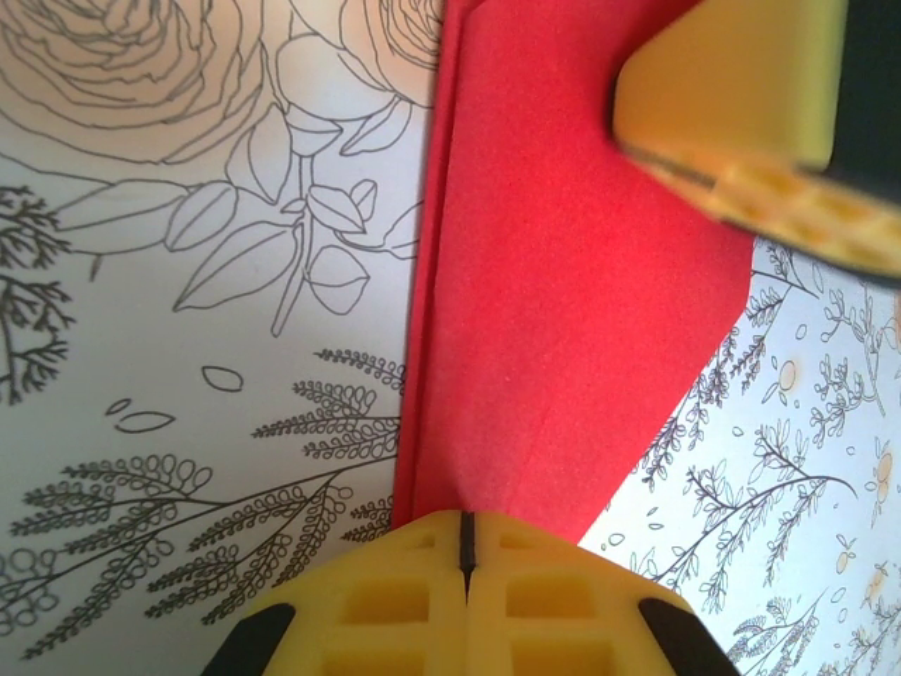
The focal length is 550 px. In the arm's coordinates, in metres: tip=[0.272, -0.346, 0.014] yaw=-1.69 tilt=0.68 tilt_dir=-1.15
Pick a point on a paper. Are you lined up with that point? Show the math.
Paper: at (563, 310)
Where the gripper would land if lowered straight down: (456, 533)
Gap right in the picture ≈ 0.024 m
Gap up in the picture ≈ 0.038 m
Picture right, in the arm's axes = (cos(yaw), sin(yaw)) = (cos(-1.69), sin(-1.69)) = (-0.119, -0.993)
Picture up, in the arm's axes = (-sin(yaw), cos(yaw)) = (0.993, -0.119)
Move = gap right × picture right + gap up × picture up = 0.024 × (-0.119, -0.993) + 0.038 × (0.993, -0.119) = (0.035, -0.028) m
Target = tip + move = (0.272, -0.346) + (0.035, -0.028) = (0.307, -0.374) m
Distance to move = √(0.035² + (-0.028)²) = 0.045 m
Lined up (within 0.02 m)? 0.045 ≥ 0.02, so no
